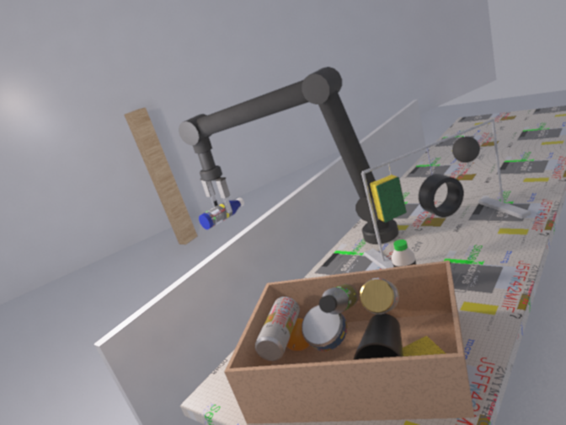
The 3D distance between the spot at (437, 332) and the can at (277, 329) comes to 30.8 cm.
Of the can at (277, 329) and the spot at (14, 379), the more distant from the viewpoint is the spot at (14, 379).
By my estimate, the jar at (379, 296) is 75.5 cm from the camera.
The bottle at (339, 298) is at a depth of 80.2 cm.
The depth of the spot at (547, 400) exceeds that of the spot at (437, 332) by 52.8 cm.
